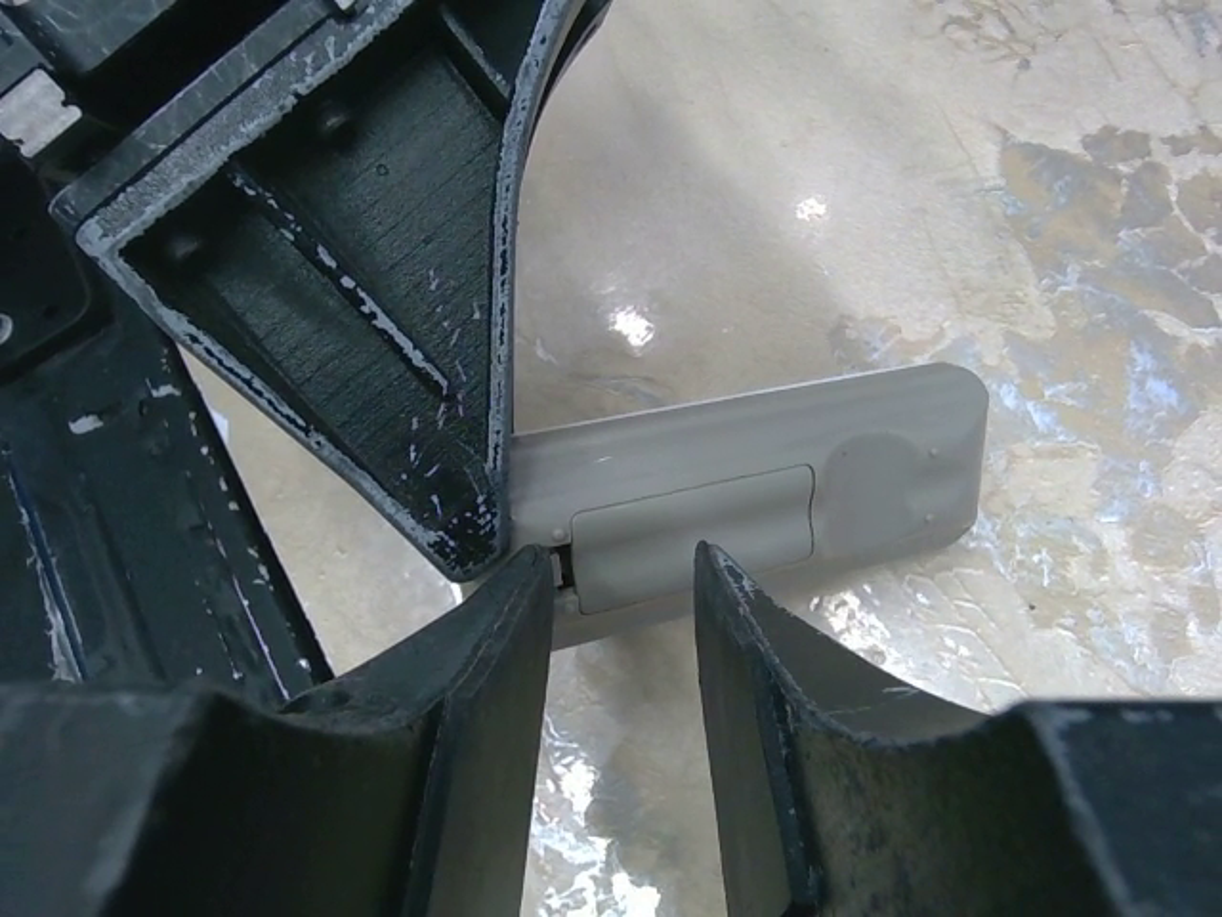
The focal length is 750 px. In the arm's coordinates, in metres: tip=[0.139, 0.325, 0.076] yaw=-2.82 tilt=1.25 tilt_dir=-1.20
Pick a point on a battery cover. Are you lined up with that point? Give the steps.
Battery cover: at (688, 526)
Where the gripper would land, going straight down: (622, 565)
Offset right in the picture ≈ 0.013 m
Offset up in the picture ≈ 0.008 m
Picture right, in the arm's axes = (cos(yaw), sin(yaw)) = (cos(-2.82), sin(-2.82)) = (-0.949, -0.316)
Picture up, in the arm's axes = (-sin(yaw), cos(yaw)) = (0.316, -0.949)
Move = offset right × picture right + offset up × picture up = 0.013 × (-0.949, -0.316) + 0.008 × (0.316, -0.949) = (-0.010, -0.012) m
Goal = tip + move = (0.139, 0.325) + (-0.010, -0.012) = (0.129, 0.313) m
Distance to move = √((-0.010)² + (-0.012)²) = 0.016 m
Lined up (within 0.02 m)? 0.016 < 0.02, so yes
